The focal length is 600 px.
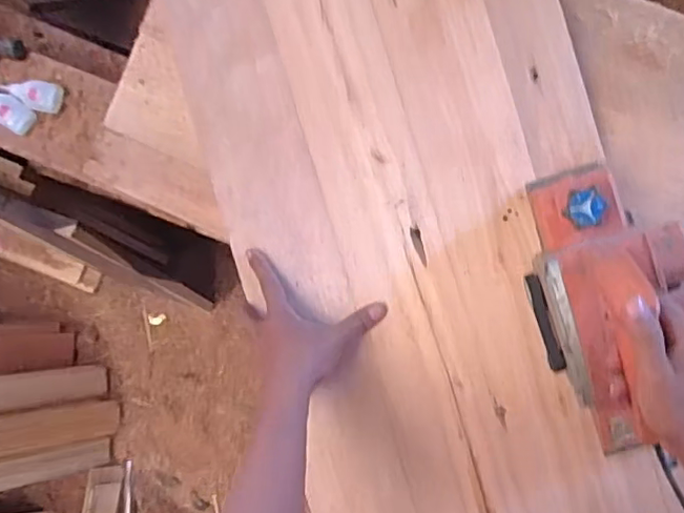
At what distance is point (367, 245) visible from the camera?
2.116 feet

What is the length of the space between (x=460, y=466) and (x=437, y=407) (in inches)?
2.62

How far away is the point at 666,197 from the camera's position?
1.936ft

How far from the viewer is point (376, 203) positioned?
64.3 centimetres

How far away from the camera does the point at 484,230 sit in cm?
61.0

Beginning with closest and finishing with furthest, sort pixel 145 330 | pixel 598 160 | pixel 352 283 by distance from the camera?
pixel 598 160, pixel 352 283, pixel 145 330

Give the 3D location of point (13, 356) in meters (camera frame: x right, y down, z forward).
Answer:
(-0.805, 0.265, 1.640)

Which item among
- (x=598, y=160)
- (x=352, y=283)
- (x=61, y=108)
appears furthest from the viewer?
(x=61, y=108)

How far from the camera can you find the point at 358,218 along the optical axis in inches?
25.64

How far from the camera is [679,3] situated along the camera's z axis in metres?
1.217

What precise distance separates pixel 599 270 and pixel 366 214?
0.265 meters

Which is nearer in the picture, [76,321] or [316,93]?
[316,93]

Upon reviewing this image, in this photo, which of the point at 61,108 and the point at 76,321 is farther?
the point at 76,321

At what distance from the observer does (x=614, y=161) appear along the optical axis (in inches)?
23.78

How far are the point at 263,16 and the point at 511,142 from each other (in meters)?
0.299

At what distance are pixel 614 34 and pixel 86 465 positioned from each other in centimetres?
154.9

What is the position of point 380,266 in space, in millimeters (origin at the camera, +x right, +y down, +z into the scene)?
(45, 13, 637)

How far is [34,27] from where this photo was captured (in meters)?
1.013

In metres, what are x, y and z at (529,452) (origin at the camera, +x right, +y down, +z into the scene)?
(0.194, 0.203, 0.578)

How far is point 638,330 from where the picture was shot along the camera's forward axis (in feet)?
1.299

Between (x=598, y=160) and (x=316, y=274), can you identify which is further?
(x=316, y=274)

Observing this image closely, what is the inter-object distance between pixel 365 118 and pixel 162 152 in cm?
24.3

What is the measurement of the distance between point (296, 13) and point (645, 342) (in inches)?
19.72
